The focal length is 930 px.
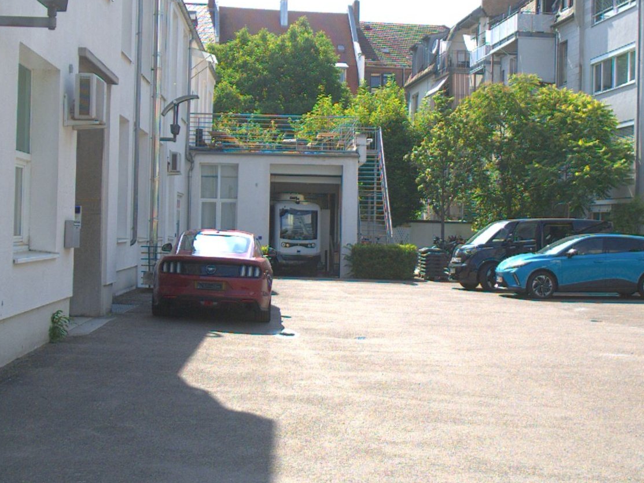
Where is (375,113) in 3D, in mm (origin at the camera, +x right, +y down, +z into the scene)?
(2491, -5719, 43518)

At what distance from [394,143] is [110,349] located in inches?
1287

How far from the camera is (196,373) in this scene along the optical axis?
368 inches

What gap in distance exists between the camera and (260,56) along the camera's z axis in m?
61.9

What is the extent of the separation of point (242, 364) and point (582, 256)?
46.2ft

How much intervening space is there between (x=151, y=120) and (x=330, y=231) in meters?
14.2

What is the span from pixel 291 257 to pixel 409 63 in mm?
45742

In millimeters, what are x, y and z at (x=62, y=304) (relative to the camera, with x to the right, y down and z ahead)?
(-3201, 744, 11513)

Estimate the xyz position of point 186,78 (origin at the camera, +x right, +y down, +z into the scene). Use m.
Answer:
(-4.48, -5.13, 30.67)

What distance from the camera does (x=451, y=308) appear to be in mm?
18764

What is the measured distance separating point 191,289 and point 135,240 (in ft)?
20.7

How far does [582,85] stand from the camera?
143 ft

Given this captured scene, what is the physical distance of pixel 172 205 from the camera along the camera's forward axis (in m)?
27.9

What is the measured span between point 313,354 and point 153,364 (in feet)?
7.47

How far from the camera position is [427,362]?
35.7 ft

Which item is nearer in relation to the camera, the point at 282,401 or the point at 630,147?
the point at 282,401

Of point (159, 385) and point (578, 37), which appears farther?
point (578, 37)

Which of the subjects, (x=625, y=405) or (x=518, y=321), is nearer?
(x=625, y=405)

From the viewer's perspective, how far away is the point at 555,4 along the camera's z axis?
47523mm

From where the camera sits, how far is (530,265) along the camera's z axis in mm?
22397

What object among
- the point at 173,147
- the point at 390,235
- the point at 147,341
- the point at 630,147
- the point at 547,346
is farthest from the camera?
the point at 630,147

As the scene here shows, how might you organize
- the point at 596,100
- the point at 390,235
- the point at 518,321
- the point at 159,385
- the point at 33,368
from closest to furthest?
the point at 159,385, the point at 33,368, the point at 518,321, the point at 390,235, the point at 596,100

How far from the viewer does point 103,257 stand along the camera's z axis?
14263 mm
